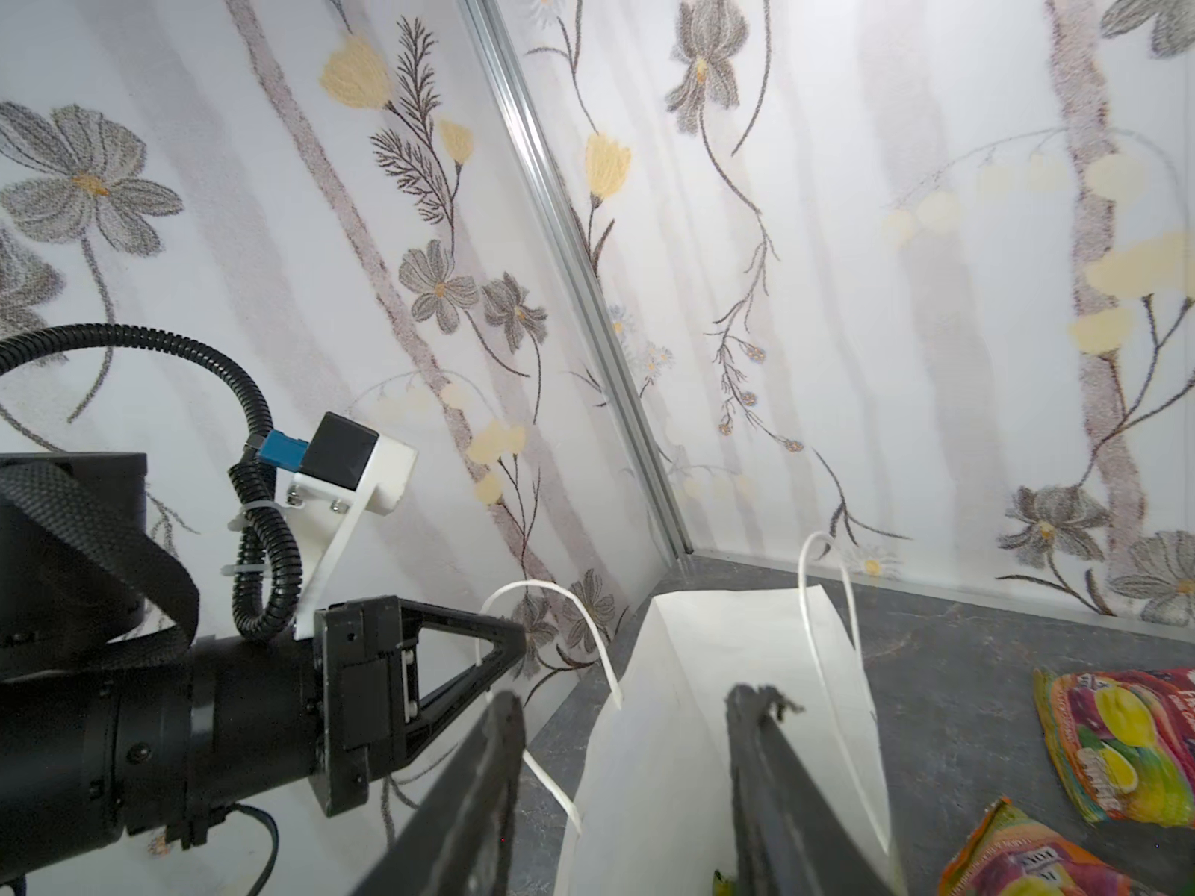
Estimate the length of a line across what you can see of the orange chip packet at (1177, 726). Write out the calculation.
Physical size ≈ 12.0 cm
Endpoints: (1172, 826), (1180, 668)
Size in the image = √((1180 − 1172)² + (826 − 668)²) = 158 px
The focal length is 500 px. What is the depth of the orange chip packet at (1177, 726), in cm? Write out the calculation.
Depth = focal length × physical size / size in the image = 500 × 12.0 / 158 = 38.0 cm
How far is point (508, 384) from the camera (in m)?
0.675
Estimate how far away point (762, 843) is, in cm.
7.6
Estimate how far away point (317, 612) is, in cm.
20.4
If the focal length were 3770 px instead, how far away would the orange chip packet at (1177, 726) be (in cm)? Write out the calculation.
Depth = focal length × physical size / size in the image = 3770 × 12.0 / 158 = 286.3 cm
